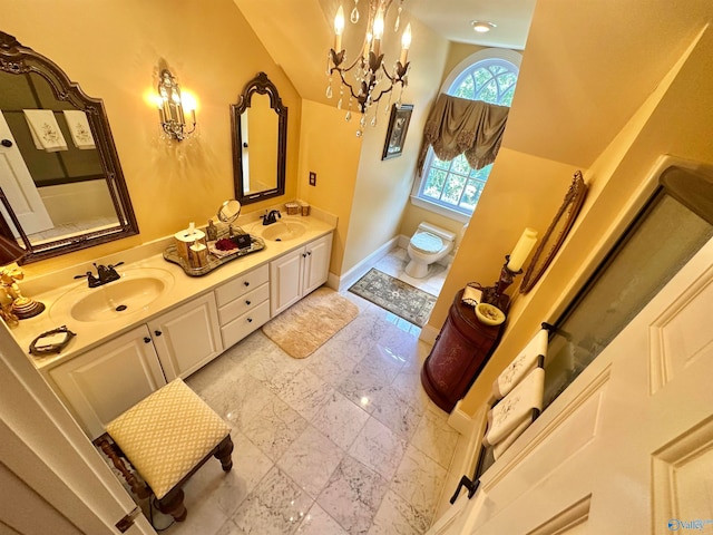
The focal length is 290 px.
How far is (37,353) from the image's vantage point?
129 centimetres

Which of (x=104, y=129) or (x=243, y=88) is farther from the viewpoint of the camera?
(x=243, y=88)

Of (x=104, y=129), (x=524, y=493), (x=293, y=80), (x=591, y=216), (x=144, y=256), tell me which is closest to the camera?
(x=524, y=493)

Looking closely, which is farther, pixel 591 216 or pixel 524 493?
pixel 591 216

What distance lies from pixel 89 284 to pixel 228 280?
0.73 meters

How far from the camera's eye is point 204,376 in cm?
215

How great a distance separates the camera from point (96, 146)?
5.05 ft

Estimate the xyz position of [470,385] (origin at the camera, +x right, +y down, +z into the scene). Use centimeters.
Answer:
(78, 80, 199)

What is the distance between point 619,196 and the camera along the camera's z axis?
1204 millimetres

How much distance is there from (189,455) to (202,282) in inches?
37.5

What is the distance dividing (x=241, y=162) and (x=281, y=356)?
158 centimetres

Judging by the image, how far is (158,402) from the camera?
1499mm

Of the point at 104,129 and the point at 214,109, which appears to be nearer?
the point at 104,129

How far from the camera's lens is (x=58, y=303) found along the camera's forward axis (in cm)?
154

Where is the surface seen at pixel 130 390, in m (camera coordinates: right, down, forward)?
(-1.29, 0.71, 1.67)

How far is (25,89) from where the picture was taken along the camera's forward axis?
1.29 meters

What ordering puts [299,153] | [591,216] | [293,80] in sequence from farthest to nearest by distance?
[299,153], [293,80], [591,216]

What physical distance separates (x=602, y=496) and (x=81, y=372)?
197cm

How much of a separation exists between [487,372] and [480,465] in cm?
50

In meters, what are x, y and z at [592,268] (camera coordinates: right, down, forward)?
(1.05, 0.00, 1.30)

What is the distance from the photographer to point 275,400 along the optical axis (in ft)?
6.77

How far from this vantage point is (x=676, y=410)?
1.21 feet

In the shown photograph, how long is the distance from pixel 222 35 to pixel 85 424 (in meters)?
2.36
